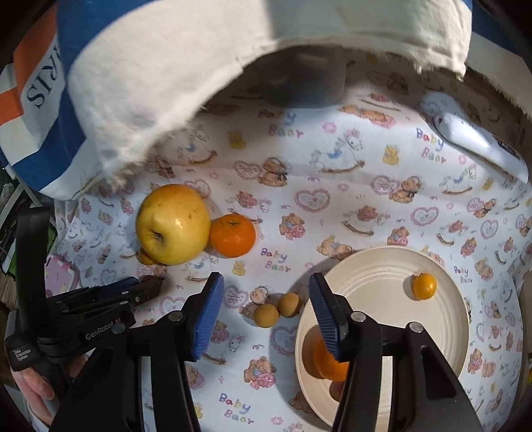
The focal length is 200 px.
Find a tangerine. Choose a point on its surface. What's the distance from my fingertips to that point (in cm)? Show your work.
Where the fingertips would meet: at (267, 280), depth ≈ 12.9 cm
Tangerine: at (233, 234), depth ≈ 21.0 cm
Forward = object depth - fingertip depth = 21.0 - 12.9 = 8.1 cm
Right of the fingertips ≈ -3.5 cm
Down from the fingertips ≈ -2.6 cm
Total distance = √(forward² + right² + down²) = √(8.1² + (-3.5)² + (-2.6)²) = 9.2 cm
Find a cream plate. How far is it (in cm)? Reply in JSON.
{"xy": [374, 279], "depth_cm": 18.6}
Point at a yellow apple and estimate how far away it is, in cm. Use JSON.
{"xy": [172, 224], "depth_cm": 17.8}
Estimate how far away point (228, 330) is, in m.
0.18
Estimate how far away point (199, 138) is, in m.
0.17
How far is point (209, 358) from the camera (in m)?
0.16
